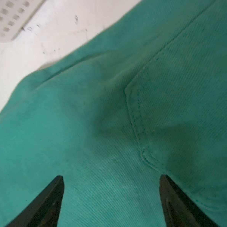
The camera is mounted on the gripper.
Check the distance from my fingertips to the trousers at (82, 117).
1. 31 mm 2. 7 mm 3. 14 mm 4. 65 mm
4.
